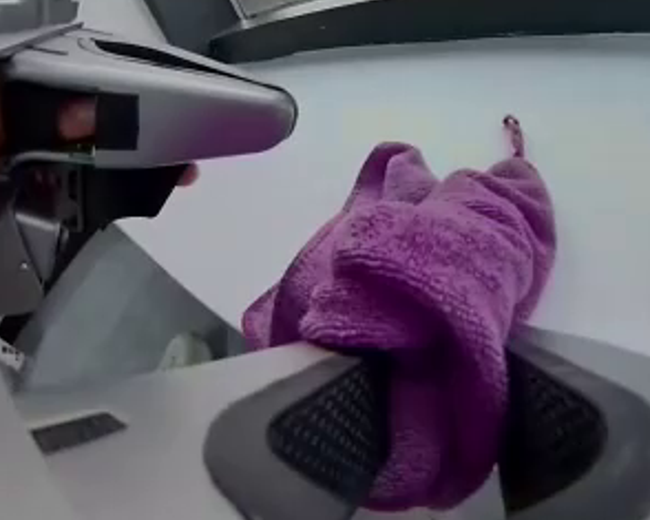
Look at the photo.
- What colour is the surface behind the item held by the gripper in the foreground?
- The surface is a pale, whitish colour.
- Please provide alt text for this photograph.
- A purple cloth is held between two dark gripper fingers above a pale surface, with another grey gripper-like device at the left.
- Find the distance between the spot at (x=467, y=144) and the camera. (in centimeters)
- approx. 17.8 centimetres
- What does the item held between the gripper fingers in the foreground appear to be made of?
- Soft, textured fabric, possibly terry or microfibre
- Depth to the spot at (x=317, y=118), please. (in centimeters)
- approx. 28.3 centimetres
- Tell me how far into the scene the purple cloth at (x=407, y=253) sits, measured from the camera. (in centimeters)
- approx. 8.3 centimetres
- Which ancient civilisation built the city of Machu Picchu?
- The Inca civilisation
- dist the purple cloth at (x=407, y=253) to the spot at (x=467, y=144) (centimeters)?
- approx. 13.1 centimetres
